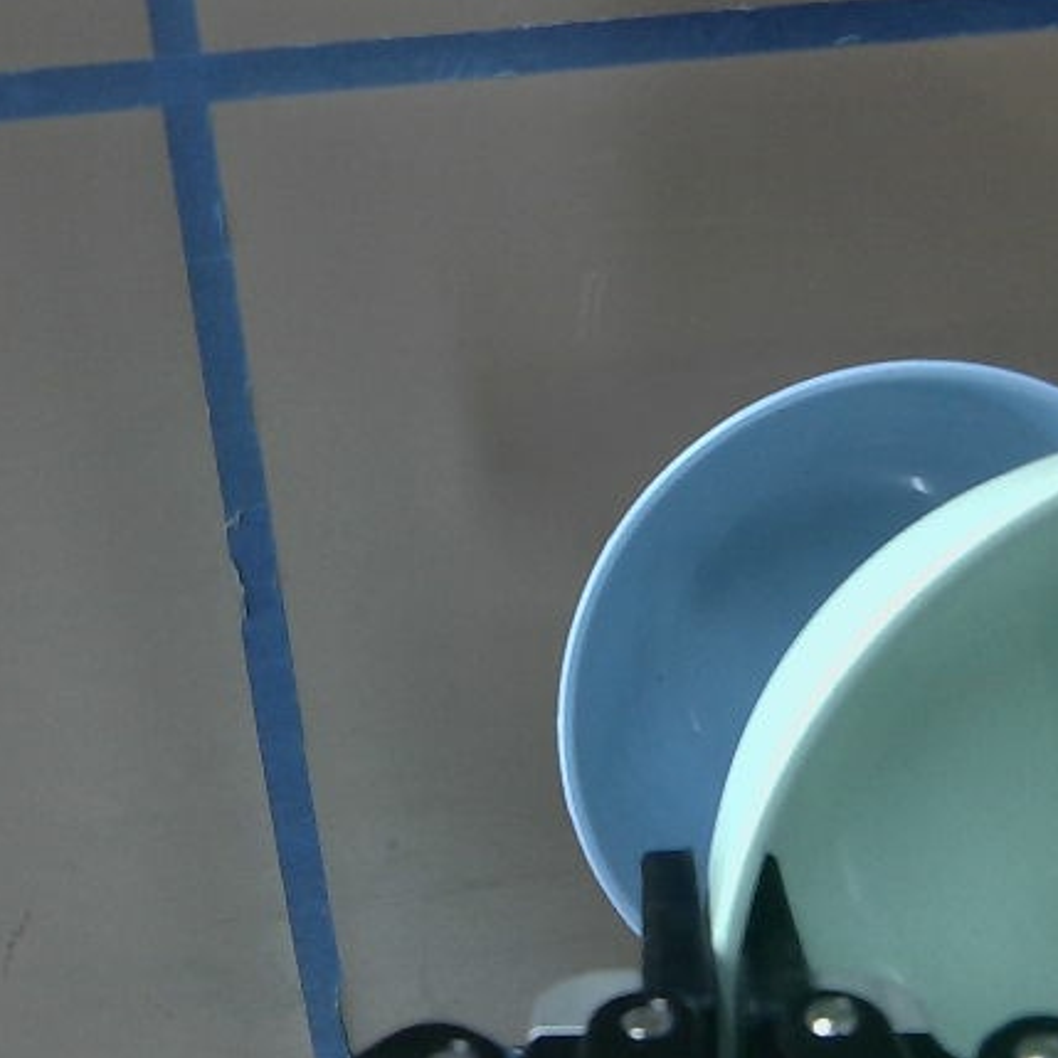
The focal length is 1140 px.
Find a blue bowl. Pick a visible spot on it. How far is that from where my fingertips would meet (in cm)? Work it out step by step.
Where the fingertips would meet: pixel (706, 925), depth ≈ 16.0 cm
Blue bowl: pixel (746, 533), depth ≈ 25.0 cm
Forward = object depth − fingertip depth = 25.0 − 16.0 = 9.0 cm
Right of the fingertips ≈ 1.6 cm
Down from the fingertips ≈ -5.3 cm
Total distance = √(forward² + right² + down²) = √(9.0² + 1.6² + (-5.3)²) = 10.6 cm
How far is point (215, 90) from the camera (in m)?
0.242
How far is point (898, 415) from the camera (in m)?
0.225
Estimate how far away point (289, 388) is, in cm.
25.4
